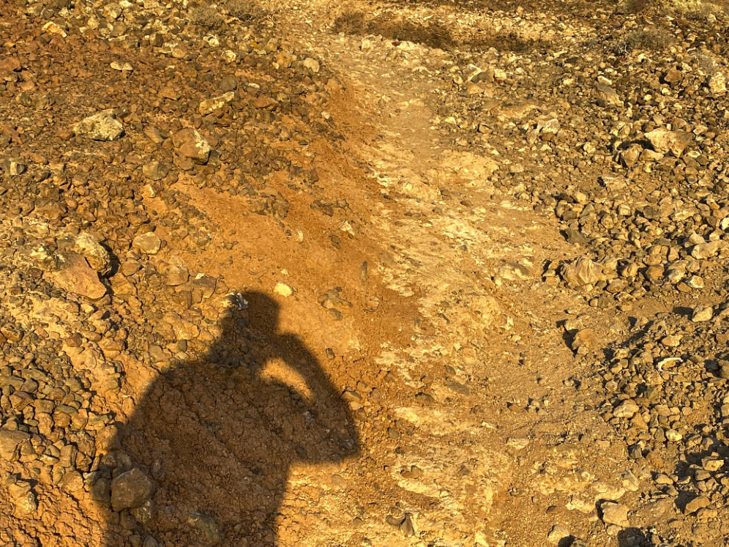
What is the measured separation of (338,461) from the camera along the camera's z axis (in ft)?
15.3

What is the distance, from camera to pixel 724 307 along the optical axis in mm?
5586

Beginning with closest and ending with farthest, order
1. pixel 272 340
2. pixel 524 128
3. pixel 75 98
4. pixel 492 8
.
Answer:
pixel 272 340 < pixel 75 98 < pixel 524 128 < pixel 492 8

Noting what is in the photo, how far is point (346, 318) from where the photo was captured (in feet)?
18.6

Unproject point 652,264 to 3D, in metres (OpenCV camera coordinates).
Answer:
(2.38, -0.08, 6.33)

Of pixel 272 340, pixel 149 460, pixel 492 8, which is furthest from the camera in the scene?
pixel 492 8

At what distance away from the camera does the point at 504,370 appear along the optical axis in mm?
5699

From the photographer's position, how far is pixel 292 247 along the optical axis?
583 centimetres

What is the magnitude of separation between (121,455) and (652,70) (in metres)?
7.99

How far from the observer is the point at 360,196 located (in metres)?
7.00

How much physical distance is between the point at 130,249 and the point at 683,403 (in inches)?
147

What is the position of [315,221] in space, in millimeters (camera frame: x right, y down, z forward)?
(-401, -436, 6255)

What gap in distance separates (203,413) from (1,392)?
42.5 inches

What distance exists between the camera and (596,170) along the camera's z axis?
7764mm

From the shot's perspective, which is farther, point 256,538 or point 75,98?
point 75,98

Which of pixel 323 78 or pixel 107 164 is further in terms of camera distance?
pixel 323 78

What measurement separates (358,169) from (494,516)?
3.83m

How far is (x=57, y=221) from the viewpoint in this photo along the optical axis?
4.93 meters

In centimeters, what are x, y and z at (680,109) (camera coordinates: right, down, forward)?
(350, -183, 835)

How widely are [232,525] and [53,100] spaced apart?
384 centimetres

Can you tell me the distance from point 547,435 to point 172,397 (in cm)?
240

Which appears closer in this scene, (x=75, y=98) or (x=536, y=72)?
(x=75, y=98)

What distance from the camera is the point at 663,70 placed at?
920 cm
